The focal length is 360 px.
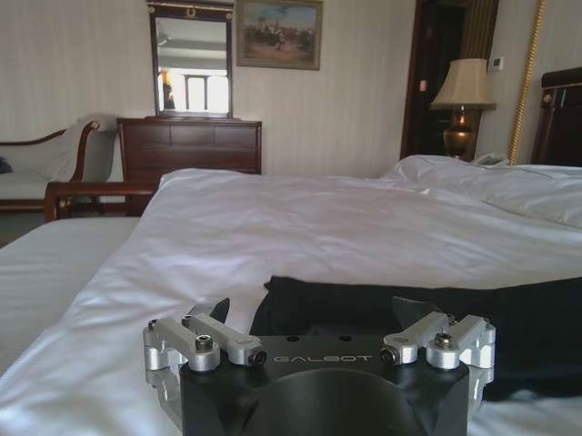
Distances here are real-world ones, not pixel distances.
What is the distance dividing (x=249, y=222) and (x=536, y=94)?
7.398 feet

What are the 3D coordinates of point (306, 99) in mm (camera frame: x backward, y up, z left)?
(-3547, 1223, -127)

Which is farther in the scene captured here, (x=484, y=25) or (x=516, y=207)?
(x=484, y=25)

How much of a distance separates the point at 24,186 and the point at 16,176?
1.268 ft

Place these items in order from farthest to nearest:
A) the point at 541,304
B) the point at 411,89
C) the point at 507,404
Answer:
the point at 411,89 > the point at 541,304 > the point at 507,404

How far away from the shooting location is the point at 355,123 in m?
3.705

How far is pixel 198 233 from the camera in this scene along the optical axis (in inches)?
29.28

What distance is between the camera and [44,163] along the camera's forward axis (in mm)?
3060

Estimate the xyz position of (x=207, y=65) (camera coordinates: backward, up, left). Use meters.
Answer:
(-3.252, 1.432, 0.777)

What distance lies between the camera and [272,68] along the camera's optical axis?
3405 mm

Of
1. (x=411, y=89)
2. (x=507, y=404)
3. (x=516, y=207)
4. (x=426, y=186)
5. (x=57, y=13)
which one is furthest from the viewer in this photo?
(x=411, y=89)

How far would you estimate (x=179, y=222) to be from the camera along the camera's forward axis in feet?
2.805

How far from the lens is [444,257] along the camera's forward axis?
693 millimetres

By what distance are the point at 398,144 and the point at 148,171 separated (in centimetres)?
252.9

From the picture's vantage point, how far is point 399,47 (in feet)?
11.806

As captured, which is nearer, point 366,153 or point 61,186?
point 61,186

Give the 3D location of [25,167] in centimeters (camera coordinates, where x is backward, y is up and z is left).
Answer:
(-305.4, 47.6, 229.4)

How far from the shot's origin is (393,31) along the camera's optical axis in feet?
11.630

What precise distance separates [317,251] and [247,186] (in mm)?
671

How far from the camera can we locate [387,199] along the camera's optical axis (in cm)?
114.8

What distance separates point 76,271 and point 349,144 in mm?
3166

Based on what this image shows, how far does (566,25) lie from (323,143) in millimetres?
2105
